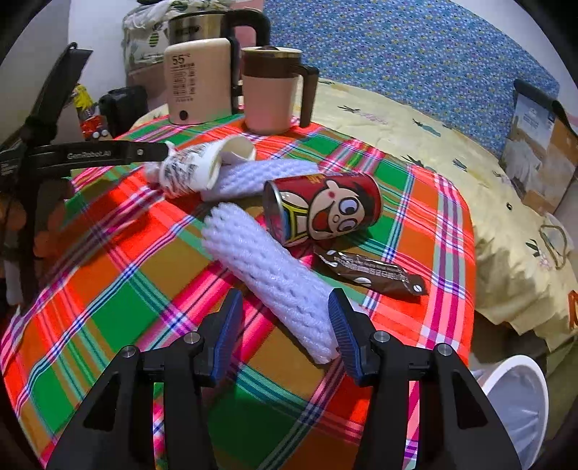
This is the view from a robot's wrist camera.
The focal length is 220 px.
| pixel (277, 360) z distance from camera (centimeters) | 11.6 |
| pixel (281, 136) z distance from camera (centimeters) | 30.6 |
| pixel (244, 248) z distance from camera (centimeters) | 13.0 |
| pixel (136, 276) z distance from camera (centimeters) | 14.2 |
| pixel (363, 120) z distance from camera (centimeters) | 65.5 |
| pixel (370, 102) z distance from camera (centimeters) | 86.8 |
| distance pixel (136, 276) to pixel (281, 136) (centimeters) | 26.9 |
